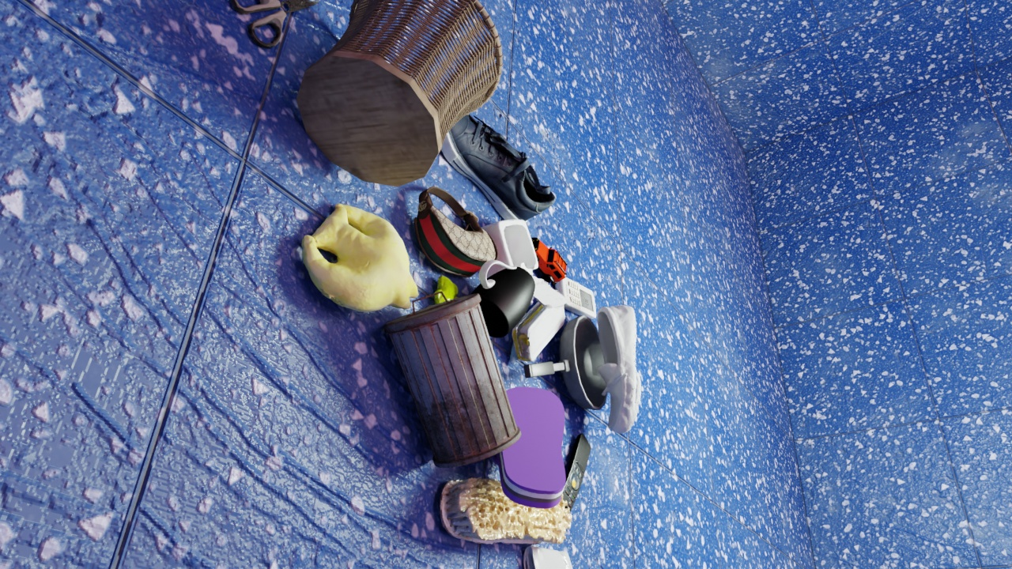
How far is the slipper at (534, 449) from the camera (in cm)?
104.1
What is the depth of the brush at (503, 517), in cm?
103.1
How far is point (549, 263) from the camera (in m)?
1.334
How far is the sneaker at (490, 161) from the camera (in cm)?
123.4
